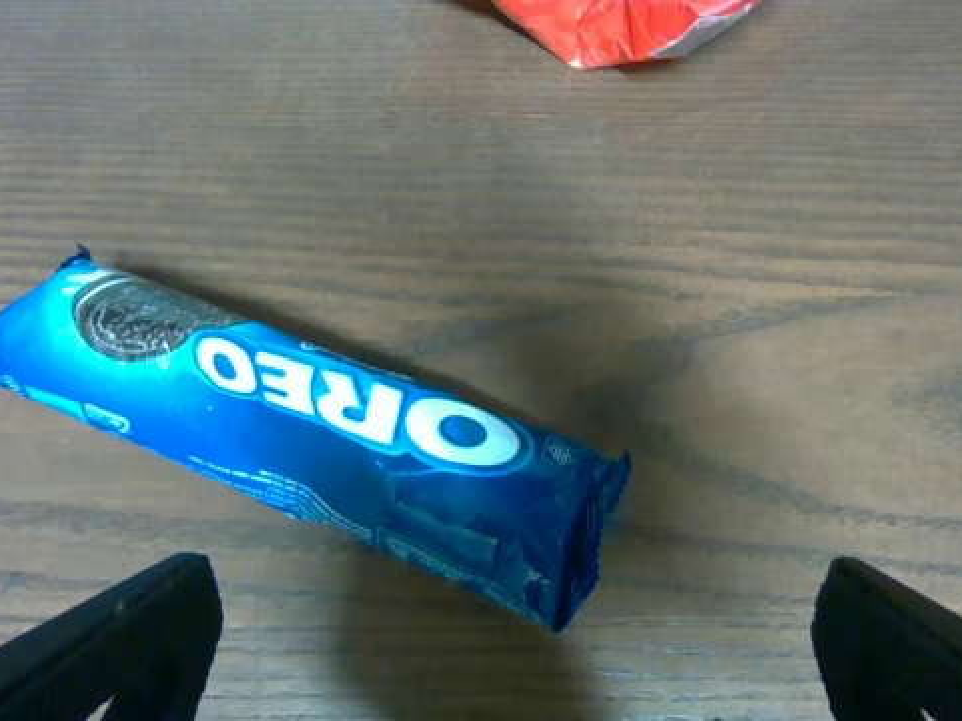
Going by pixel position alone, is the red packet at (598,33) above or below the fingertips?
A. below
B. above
B

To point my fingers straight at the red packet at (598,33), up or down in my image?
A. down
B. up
B

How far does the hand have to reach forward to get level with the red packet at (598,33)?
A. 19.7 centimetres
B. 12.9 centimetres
A

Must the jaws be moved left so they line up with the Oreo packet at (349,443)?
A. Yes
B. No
A

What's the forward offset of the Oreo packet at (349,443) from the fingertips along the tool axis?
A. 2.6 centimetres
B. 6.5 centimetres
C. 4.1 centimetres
B

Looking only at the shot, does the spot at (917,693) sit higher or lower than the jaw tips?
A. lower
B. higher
A

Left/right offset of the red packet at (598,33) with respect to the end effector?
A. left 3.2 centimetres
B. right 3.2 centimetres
B

